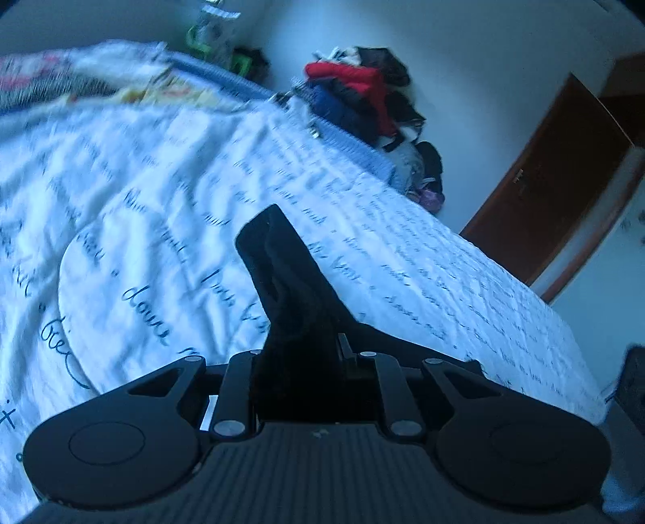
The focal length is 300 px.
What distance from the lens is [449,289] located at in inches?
18.09

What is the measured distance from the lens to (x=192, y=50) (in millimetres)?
1596

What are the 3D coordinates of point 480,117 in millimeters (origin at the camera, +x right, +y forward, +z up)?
(1291, 1931, 1233)

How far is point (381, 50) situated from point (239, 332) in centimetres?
217.8

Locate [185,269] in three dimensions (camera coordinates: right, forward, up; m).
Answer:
(-0.112, 0.230, 0.001)

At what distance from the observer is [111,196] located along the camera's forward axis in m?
0.234

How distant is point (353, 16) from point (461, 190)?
180.2cm

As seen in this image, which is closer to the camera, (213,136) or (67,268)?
(67,268)

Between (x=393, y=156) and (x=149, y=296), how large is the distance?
6.521ft

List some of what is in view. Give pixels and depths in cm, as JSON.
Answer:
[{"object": "bed", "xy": [423, 258], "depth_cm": 49.8}]

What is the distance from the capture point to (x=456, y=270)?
541 millimetres

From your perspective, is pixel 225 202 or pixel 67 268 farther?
pixel 225 202

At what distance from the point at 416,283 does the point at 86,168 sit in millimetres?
444

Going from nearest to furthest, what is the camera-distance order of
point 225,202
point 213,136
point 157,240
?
point 157,240, point 225,202, point 213,136

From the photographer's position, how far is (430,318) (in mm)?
364

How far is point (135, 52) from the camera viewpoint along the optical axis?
69.2 cm

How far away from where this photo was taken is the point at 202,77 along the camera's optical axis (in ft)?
3.411

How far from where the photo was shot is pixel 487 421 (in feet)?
0.180
